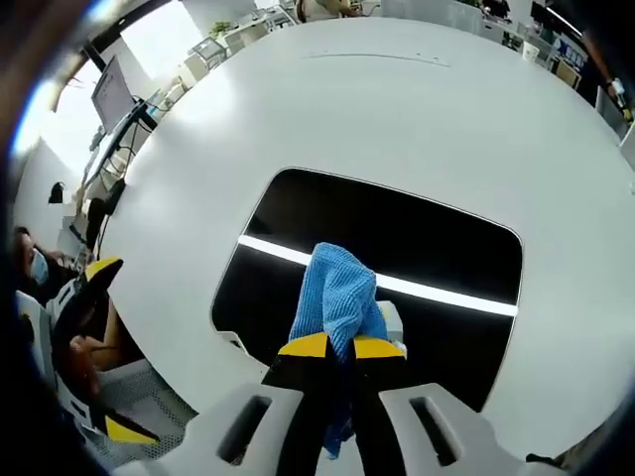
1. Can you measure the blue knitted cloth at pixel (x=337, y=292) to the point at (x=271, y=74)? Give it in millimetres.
402 mm
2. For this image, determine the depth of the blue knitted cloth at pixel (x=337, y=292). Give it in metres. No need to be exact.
0.10 m
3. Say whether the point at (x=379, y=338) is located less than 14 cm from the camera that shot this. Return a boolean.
true
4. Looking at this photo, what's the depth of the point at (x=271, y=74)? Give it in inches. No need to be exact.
11 in
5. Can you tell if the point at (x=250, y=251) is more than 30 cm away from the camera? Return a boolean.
false
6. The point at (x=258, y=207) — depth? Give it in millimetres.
178 mm
